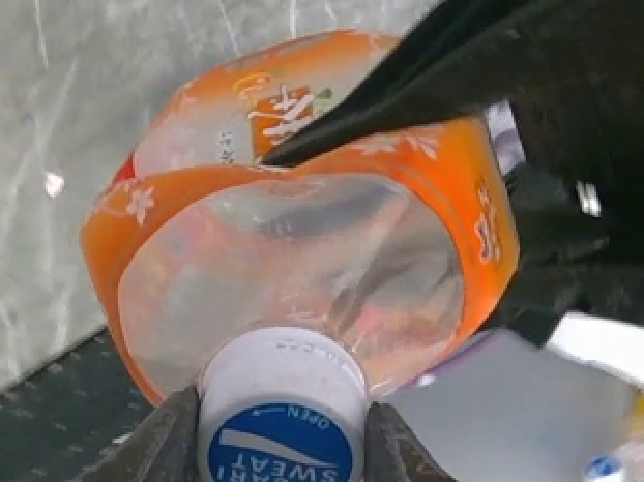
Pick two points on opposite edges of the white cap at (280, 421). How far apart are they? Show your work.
True span ~ 2.7 cm
Opposite edges: (199, 416), (362, 427)
Apparent span = sqrt((362 - 199)**2 + (427 - 416)**2) = 163 px
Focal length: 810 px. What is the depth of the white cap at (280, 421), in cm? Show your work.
Distance = focal length * true span / apparent span = 810 * 2.7 / 163 = 13.4 cm
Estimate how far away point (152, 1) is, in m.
0.367
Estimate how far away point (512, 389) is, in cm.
65.7
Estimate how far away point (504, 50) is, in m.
0.179
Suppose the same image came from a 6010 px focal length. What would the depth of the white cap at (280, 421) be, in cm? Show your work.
Distance = focal length * true span / apparent span = 6010 * 2.7 / 163 = 99.6 cm
